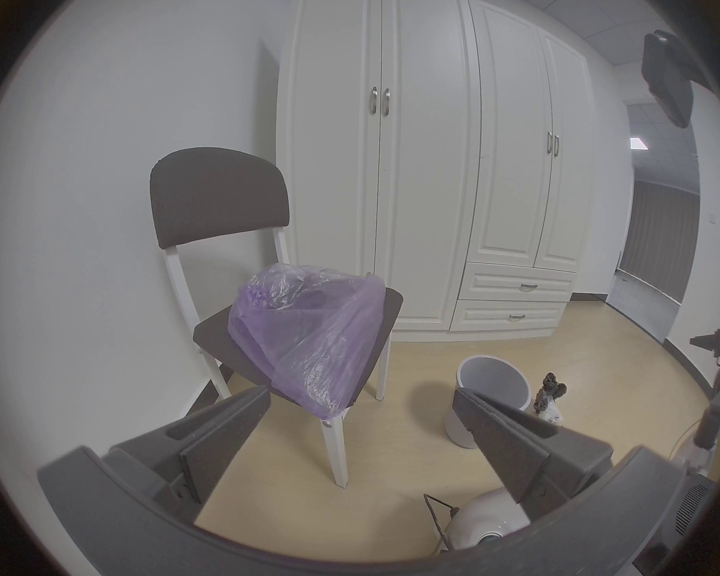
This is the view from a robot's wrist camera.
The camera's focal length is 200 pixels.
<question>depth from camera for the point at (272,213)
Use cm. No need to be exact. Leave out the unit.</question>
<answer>53</answer>
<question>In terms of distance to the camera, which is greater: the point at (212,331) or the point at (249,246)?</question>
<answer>point at (249,246)</answer>
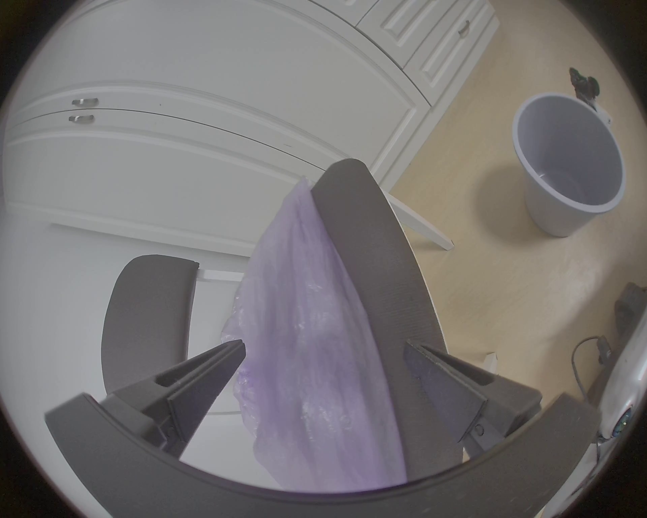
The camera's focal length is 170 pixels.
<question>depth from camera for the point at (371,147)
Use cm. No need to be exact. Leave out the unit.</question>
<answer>49</answer>
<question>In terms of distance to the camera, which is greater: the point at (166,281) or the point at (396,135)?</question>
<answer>point at (396,135)</answer>
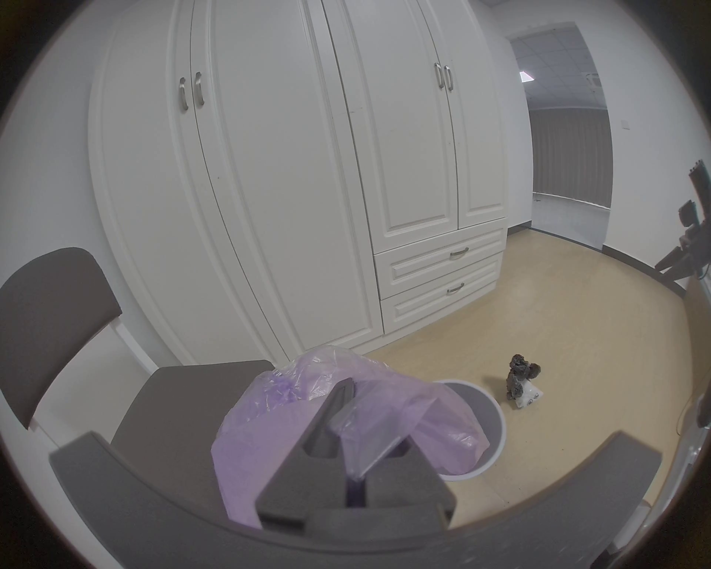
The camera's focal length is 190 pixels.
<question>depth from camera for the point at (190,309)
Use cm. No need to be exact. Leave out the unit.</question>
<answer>48</answer>
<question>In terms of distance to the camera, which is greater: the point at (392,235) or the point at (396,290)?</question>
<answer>point at (396,290)</answer>
